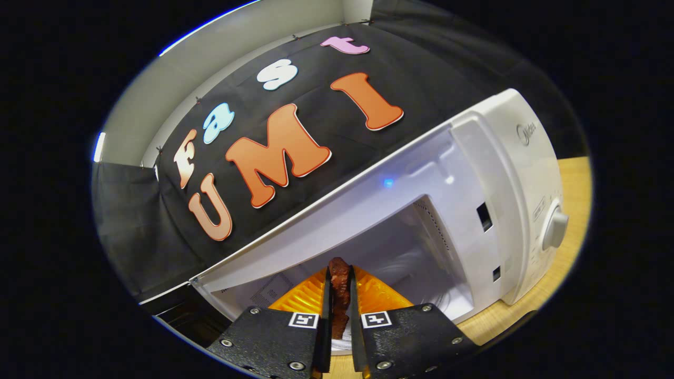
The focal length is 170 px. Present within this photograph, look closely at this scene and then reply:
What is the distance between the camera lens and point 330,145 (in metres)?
0.494

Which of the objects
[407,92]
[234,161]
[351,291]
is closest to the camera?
[351,291]

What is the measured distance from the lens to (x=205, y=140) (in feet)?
1.888

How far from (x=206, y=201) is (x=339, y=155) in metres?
0.616

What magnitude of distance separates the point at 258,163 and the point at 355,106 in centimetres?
39.6

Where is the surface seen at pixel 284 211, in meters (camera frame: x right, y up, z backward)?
(-0.175, -0.066, -0.527)

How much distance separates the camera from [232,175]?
1.800 feet

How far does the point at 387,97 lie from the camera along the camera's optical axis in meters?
0.461

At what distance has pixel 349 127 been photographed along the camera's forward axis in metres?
0.484

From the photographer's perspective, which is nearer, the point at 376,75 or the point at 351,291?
the point at 351,291

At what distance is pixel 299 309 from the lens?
0.076 meters

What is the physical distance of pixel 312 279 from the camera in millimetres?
114

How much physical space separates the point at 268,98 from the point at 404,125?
522 millimetres

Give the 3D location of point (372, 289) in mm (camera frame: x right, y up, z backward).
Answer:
(24, -75, -97)

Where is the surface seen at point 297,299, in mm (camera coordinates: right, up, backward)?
(-26, -77, -85)

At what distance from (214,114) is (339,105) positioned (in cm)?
64.3

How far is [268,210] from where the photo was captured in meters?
0.535

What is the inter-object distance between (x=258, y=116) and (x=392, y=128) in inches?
19.24

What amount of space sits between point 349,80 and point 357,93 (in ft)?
0.263

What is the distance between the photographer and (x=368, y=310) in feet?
0.245

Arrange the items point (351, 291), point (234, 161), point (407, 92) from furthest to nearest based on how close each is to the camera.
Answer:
1. point (234, 161)
2. point (407, 92)
3. point (351, 291)

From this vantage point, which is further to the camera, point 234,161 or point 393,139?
point 234,161
